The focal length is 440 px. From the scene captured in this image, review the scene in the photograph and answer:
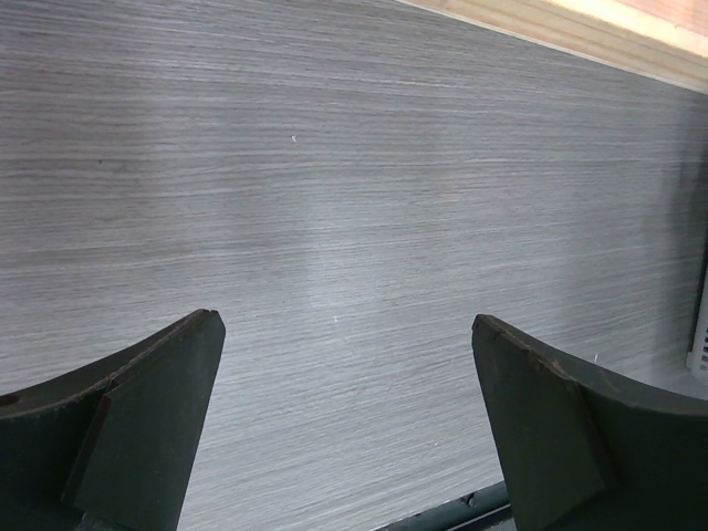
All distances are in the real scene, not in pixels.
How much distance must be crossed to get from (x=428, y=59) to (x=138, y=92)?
0.185m

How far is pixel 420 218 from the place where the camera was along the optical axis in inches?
12.24

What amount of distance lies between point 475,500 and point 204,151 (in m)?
0.360

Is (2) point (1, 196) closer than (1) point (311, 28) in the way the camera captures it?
Yes

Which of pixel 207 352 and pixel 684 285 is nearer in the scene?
pixel 207 352

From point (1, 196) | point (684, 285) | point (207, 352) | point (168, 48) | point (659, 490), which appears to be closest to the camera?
point (659, 490)

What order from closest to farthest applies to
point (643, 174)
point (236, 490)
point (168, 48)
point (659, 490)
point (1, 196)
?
point (659, 490), point (1, 196), point (168, 48), point (236, 490), point (643, 174)

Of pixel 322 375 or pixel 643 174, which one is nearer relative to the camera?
pixel 322 375

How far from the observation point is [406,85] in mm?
291

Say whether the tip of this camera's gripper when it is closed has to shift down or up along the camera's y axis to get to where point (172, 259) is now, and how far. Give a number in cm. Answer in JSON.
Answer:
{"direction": "up", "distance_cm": 2.3}

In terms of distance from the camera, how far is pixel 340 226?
285 mm

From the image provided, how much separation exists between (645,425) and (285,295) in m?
0.230

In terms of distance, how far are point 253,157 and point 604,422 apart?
22.8cm

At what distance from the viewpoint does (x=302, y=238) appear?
27.5 centimetres

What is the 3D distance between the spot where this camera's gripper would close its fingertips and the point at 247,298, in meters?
0.132

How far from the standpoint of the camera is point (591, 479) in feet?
0.249

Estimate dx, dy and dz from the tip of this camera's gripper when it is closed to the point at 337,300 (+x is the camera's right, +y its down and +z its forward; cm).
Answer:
(-0.8, 0.4, 14.2)

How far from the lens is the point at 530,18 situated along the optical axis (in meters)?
0.294

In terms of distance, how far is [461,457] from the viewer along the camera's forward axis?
36.2cm

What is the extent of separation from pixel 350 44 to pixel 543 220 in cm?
21.2

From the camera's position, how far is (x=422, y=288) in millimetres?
320

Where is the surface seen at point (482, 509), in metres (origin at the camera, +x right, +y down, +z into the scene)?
(0.116, 0.220, 0.391)

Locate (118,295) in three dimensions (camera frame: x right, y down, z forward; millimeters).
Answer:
(-129, 15, 235)

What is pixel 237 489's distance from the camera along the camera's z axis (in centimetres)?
28.0

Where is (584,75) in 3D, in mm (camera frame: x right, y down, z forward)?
(193, -161, 361)

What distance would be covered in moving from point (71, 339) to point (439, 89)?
0.904ft

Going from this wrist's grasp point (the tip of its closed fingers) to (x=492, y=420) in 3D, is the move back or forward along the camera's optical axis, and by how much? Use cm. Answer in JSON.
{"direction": "back", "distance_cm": 2.2}
